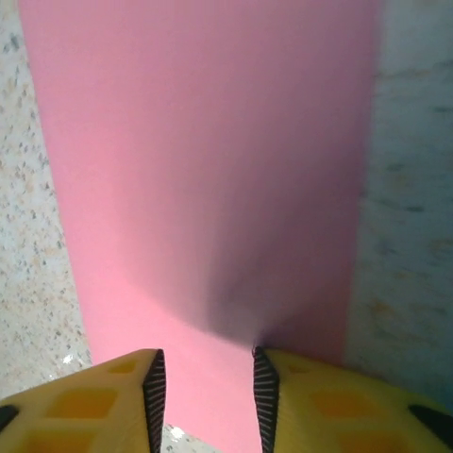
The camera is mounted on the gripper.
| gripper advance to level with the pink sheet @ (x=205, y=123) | 0.014 m. |
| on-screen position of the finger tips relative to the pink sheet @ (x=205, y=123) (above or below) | Below. |
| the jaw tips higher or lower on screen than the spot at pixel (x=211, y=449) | Higher. |
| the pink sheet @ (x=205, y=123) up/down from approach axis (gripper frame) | Up 0.058 m. |
